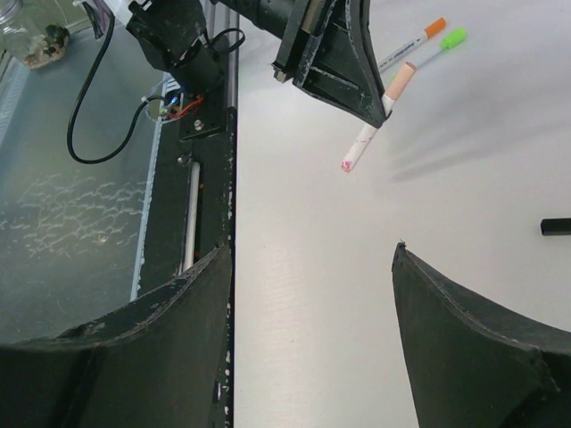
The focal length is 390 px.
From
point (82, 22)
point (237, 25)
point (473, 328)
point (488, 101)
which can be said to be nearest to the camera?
point (473, 328)

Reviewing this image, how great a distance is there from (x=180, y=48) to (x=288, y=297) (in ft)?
1.095

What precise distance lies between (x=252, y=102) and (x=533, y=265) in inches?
15.80

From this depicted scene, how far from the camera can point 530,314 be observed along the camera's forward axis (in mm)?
306

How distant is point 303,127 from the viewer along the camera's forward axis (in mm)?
491

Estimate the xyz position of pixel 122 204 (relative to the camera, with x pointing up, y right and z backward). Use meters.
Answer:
(0.013, -0.219, -0.540)

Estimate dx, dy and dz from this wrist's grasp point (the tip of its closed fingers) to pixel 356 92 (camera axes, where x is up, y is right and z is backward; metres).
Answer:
(0.122, 0.051, -0.180)

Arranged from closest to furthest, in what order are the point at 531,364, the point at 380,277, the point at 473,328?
the point at 531,364
the point at 473,328
the point at 380,277

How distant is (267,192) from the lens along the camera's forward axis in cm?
46.6

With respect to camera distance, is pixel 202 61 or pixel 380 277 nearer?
pixel 380 277

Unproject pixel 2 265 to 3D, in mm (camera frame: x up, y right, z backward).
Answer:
(-73, -400, -574)

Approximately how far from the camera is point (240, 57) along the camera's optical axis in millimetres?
604

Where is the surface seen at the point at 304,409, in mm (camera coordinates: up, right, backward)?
(-175, 18, -341)

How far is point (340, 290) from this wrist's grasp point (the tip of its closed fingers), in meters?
0.240

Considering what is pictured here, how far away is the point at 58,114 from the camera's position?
708 mm

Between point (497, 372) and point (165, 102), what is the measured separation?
24.40 inches

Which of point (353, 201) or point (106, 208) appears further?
point (106, 208)

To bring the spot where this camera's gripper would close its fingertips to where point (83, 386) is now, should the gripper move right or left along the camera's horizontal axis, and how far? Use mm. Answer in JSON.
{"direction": "left", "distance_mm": 39}

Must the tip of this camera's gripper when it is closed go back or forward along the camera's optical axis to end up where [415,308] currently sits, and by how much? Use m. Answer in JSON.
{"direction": "back", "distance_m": 0.038}

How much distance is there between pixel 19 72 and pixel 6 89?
0.151ft

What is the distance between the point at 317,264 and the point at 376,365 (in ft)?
0.376

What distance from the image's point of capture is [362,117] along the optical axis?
0.339m

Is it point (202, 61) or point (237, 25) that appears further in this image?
point (237, 25)

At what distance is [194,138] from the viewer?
549mm

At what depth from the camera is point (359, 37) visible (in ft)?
0.995

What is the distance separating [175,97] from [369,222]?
0.377 meters

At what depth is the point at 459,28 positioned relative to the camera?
472 mm
